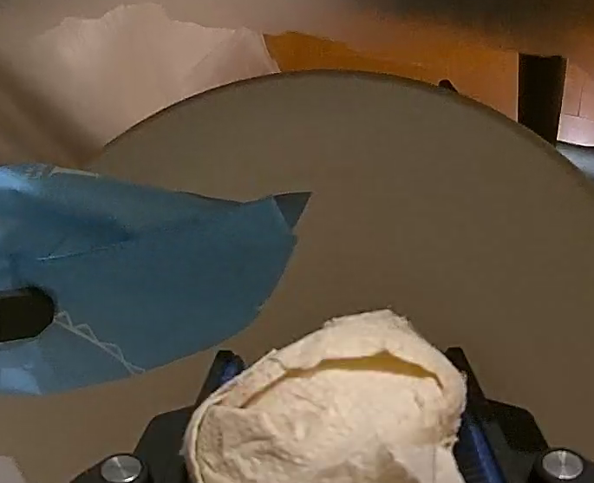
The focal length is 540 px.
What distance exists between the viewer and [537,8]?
3.11 inches

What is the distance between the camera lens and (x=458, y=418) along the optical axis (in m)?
0.085

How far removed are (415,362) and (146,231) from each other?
0.095 meters

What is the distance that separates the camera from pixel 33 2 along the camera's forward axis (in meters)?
0.130

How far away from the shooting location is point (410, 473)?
0.238 feet

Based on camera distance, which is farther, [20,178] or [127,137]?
[127,137]

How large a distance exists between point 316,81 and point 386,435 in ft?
0.519

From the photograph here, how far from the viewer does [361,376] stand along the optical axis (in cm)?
8.3

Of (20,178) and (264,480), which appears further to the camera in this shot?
(20,178)

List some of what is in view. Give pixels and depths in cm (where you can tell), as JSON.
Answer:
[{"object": "grey disc", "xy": [454, 220]}, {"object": "tissue ball", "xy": [325, 462], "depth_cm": 7.2}, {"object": "blue wrapper", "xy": [107, 281], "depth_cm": 15.3}]

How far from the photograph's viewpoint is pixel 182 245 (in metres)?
0.155

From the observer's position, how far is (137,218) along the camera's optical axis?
0.493ft

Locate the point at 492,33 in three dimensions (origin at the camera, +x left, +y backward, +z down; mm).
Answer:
(-35, -88, -38)

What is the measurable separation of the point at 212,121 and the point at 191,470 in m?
0.171

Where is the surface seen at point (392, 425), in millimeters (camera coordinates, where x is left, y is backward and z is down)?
(-14, -77, 28)

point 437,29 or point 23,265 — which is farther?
point 23,265

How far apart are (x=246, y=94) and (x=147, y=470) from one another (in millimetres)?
172

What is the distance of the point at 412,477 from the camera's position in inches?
2.86
